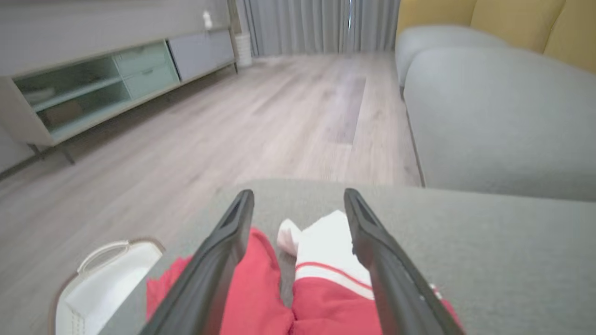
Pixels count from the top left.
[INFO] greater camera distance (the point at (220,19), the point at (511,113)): The point at (220,19).
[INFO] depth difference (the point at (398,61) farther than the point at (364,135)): 0.50 metres.
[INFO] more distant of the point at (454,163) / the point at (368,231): The point at (454,163).
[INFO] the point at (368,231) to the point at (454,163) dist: 0.53 metres.
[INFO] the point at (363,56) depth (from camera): 2.80 metres.
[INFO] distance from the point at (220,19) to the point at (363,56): 1.78 metres.
